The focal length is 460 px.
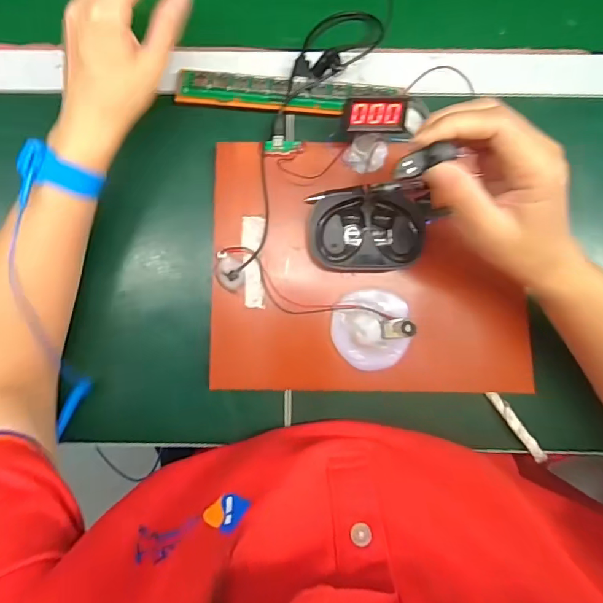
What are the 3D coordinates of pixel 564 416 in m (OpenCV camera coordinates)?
(0.209, 0.084, 0.409)

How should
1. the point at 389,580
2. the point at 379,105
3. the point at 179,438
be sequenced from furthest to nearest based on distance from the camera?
1. the point at 179,438
2. the point at 379,105
3. the point at 389,580

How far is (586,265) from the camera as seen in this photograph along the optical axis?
29.7cm

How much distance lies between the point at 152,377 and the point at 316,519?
0.534ft

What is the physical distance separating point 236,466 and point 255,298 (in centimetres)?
12.0

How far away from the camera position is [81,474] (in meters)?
0.438

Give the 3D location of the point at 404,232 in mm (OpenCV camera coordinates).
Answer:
(78, -57, 353)

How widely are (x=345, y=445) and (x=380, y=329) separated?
86 millimetres

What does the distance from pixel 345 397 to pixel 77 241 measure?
24.7 centimetres

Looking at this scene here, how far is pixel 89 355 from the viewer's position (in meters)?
0.386

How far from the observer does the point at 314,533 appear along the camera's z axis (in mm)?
298

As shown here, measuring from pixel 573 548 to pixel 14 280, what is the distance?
0.377 meters

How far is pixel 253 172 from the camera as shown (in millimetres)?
370

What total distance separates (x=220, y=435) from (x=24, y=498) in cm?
14.2

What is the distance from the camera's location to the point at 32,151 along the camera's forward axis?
28.2cm

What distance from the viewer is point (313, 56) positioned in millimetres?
367

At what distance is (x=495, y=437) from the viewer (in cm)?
40.2

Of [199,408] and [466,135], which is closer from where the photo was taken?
[466,135]

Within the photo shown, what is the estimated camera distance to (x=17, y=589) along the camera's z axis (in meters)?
0.234

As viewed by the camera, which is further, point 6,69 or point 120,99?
point 6,69

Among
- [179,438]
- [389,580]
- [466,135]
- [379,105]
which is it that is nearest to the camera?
[466,135]

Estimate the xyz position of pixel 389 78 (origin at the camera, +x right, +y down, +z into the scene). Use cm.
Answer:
(7.7, -19.9, 38.1)

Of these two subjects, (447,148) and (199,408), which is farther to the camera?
(199,408)
